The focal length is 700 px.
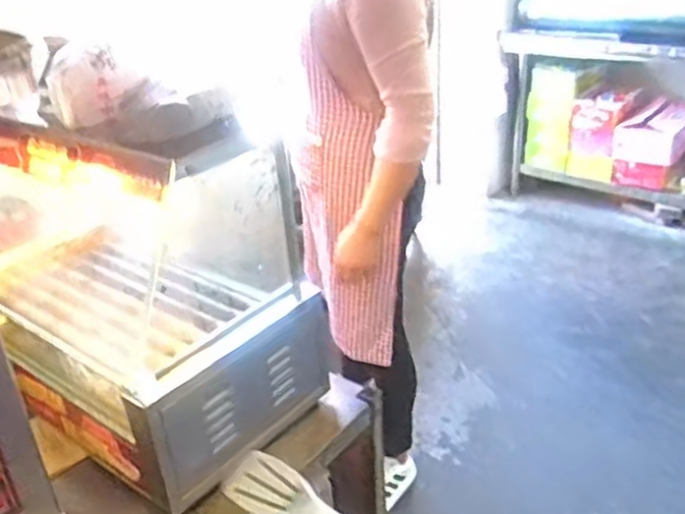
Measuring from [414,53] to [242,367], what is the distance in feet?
1.877

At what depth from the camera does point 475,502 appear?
74.74 inches

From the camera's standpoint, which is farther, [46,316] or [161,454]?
[46,316]

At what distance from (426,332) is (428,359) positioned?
0.107 meters

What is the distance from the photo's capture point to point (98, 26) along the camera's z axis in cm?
159.1

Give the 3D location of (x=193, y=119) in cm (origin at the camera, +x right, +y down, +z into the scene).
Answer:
(-18.6, -17.1, 87.1)

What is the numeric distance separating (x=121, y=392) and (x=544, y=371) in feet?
5.606

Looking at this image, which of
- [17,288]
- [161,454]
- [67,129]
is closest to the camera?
[161,454]

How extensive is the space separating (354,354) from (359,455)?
1.198 ft

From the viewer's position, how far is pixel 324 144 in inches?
56.26

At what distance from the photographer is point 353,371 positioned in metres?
1.801

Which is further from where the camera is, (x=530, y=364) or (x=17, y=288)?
(x=530, y=364)

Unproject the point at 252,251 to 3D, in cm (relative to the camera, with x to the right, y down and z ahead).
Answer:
(-12.9, -0.8, 99.6)

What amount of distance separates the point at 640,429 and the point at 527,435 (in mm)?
346

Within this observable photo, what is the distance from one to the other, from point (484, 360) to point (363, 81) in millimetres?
1390

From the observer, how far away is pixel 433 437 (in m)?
2.091

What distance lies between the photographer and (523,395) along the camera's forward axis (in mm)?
2240

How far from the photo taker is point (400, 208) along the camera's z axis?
1.400 m

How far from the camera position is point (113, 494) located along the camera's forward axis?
3.622ft

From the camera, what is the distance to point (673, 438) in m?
2.063

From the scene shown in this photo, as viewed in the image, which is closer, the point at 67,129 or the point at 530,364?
the point at 67,129

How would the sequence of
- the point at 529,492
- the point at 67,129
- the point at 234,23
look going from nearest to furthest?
1. the point at 67,129
2. the point at 234,23
3. the point at 529,492

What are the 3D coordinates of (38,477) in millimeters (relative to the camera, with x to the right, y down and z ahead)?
(-376, 273, 847)
